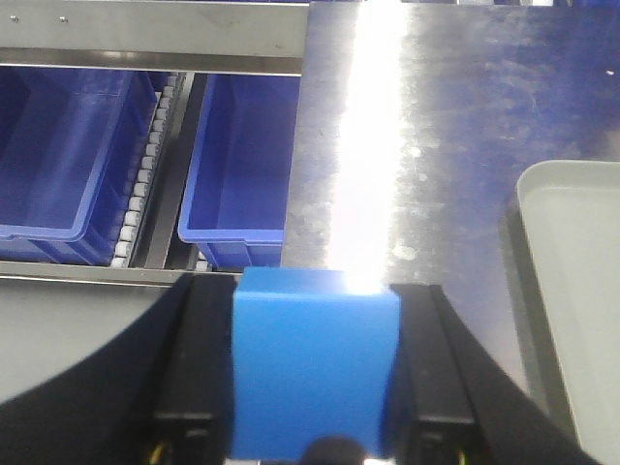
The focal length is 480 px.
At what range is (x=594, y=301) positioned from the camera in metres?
0.272

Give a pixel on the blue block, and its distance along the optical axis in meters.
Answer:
(315,339), 0.093 meters

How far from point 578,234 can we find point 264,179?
0.773m

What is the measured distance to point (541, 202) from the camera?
0.315 metres

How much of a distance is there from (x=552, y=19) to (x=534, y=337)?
328 mm

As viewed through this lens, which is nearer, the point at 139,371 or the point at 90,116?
the point at 139,371

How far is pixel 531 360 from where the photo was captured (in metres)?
0.254

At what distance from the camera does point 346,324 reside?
9.3 centimetres

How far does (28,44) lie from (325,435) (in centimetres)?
61.3

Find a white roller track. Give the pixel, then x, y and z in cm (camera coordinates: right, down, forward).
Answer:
(146,165), at (-34.8, -10.1, 107.8)

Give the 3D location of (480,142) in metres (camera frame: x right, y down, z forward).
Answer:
(0.129, -0.049, 0.356)

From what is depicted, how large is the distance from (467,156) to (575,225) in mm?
82

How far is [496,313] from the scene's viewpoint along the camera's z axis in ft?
0.887

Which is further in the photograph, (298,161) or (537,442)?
(298,161)

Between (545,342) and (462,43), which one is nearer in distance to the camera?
(545,342)

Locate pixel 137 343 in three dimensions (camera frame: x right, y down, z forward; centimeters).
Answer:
(-3.0, 2.4, 8.7)

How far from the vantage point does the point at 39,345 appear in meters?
1.045

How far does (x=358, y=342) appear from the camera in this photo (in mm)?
95

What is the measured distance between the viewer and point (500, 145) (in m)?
0.353
